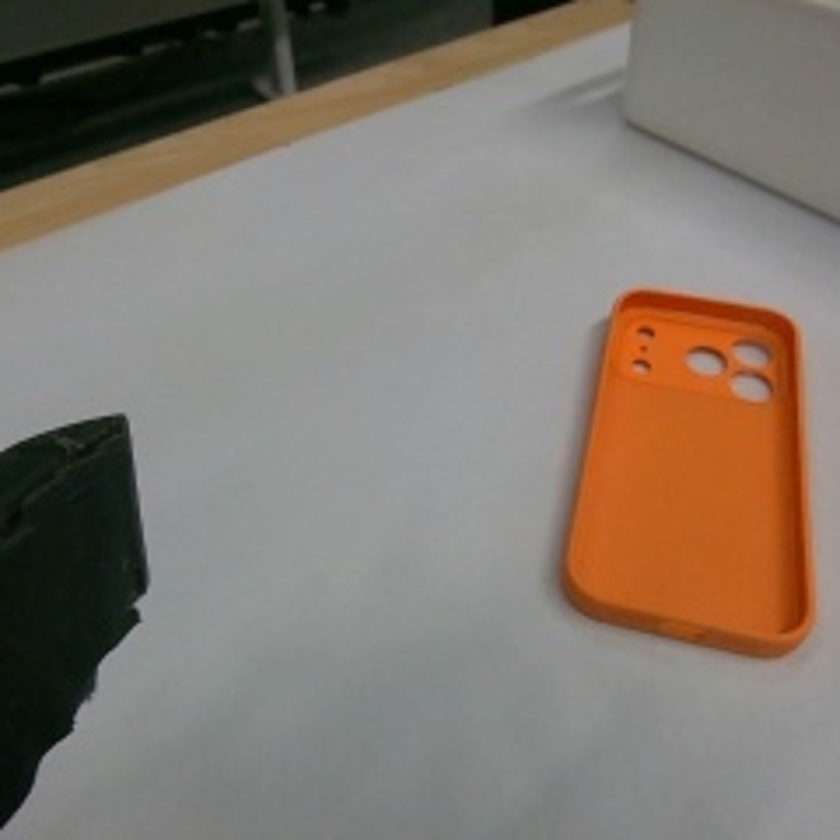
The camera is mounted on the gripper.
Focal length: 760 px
Planning a pinch grasp on the orange phone case: how wide is it (cm)?
=> Roughly 7.6 cm.
